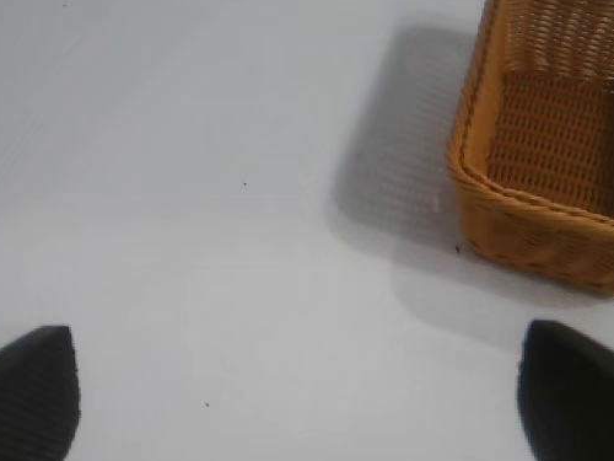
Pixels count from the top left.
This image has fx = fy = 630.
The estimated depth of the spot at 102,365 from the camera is 37.2 centimetres.
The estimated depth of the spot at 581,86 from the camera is 56.0 centimetres.
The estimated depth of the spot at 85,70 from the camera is 54.3 centimetres.
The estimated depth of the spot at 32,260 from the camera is 41.6 centimetres.
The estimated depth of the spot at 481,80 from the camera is 42.5 centimetres.
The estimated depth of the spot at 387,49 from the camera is 59.8 centimetres.
